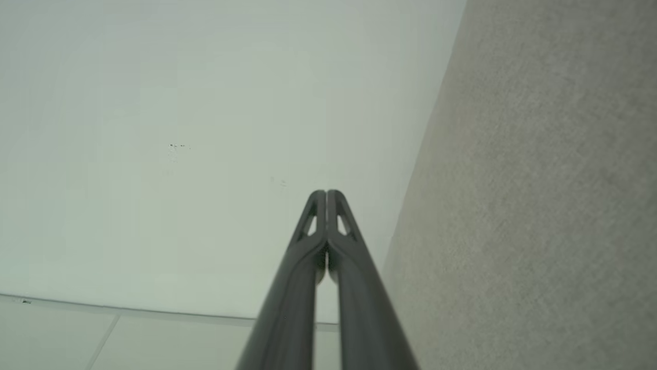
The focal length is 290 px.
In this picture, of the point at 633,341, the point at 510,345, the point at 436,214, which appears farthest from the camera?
the point at 436,214

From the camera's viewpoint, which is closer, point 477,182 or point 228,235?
point 477,182

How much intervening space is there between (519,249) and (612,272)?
0.058 meters

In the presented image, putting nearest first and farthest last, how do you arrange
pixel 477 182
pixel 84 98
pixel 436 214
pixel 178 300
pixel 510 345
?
pixel 510 345, pixel 477 182, pixel 436 214, pixel 84 98, pixel 178 300

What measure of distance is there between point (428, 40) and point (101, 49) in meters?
0.637

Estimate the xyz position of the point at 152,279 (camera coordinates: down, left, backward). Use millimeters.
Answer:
(308, 574, -907)

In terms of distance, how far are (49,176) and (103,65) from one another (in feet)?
1.244

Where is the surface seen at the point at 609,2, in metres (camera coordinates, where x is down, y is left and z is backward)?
(-0.091, -0.140, -0.133)

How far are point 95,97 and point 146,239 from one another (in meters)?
0.427

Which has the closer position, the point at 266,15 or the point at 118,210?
the point at 266,15

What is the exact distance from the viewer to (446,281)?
0.287m

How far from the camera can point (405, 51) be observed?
0.529 meters

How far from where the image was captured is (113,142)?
657mm

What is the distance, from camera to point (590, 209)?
5.58 inches

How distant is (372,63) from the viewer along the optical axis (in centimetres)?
54.3

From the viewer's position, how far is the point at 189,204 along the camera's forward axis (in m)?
0.758

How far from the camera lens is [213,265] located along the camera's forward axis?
88.4 cm

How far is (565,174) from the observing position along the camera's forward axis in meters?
0.157

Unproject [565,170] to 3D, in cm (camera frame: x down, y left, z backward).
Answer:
(-0.8, -13.3, -15.6)

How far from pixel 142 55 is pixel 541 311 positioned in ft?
2.328

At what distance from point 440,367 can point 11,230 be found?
3.752ft

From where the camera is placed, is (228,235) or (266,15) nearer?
(266,15)

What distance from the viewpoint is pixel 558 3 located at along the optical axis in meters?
0.164
